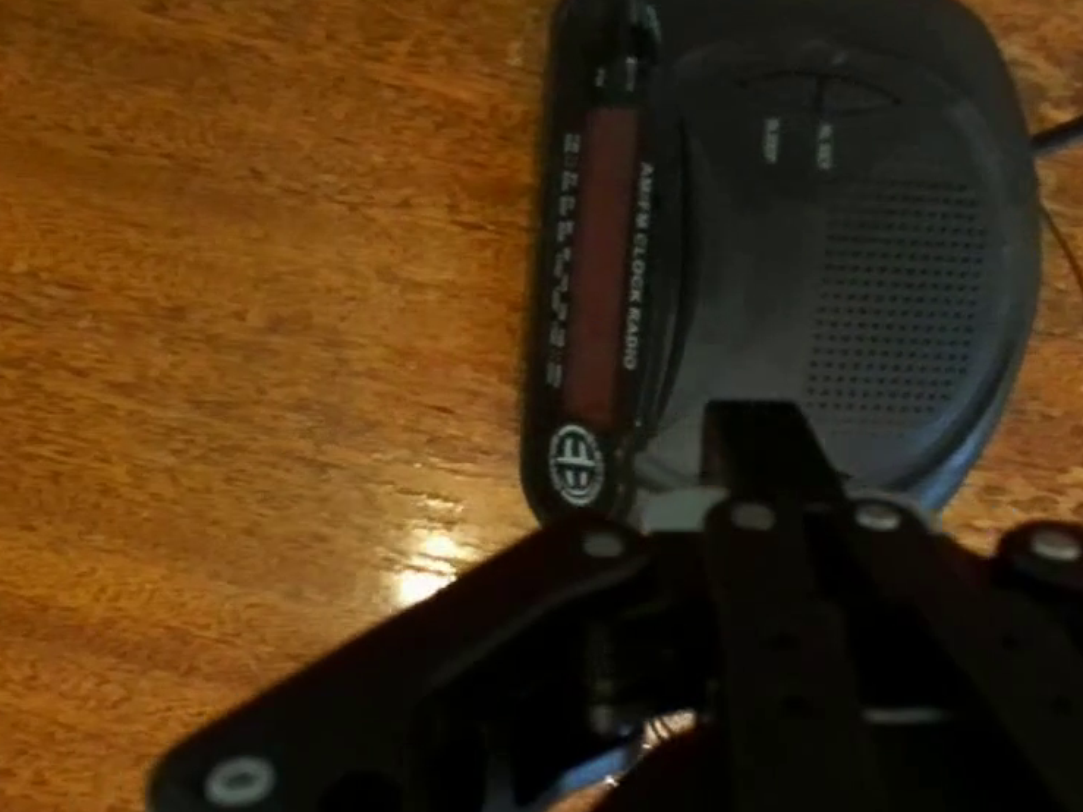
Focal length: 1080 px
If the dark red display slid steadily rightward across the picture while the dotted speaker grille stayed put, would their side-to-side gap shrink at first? Yes
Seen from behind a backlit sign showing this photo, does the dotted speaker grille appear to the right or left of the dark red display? Left
